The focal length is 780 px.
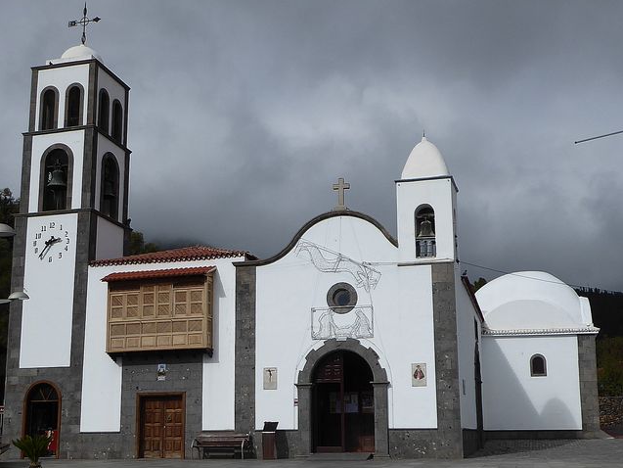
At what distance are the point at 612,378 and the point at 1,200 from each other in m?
39.2

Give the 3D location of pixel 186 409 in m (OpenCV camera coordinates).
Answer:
(-3.60, 5.05, 22.22)

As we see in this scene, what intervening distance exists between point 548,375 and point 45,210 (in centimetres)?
1887

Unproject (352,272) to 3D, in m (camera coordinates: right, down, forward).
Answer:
(1.15, 1.09, 21.95)

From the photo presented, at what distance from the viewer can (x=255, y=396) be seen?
2185 cm

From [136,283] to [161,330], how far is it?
1.65m

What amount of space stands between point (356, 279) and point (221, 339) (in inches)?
169

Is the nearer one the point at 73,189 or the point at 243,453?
the point at 243,453

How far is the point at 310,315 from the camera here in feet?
72.3

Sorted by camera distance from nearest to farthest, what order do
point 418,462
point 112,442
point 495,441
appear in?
1. point 418,462
2. point 112,442
3. point 495,441

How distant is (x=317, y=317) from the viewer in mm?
21980

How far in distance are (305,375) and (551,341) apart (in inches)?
468

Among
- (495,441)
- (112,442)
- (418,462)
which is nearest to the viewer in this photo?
(418,462)

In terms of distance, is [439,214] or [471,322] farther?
[471,322]

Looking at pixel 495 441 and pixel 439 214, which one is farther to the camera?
pixel 495 441

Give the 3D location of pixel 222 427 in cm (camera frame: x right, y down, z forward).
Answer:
(-252, 547, 2189)

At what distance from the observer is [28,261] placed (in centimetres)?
2460

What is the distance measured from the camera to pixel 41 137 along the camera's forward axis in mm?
25579

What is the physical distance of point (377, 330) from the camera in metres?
21.4

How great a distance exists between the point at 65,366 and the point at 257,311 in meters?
6.21

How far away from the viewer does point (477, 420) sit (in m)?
25.7

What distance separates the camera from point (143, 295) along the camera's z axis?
22.9m

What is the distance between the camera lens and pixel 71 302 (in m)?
23.8
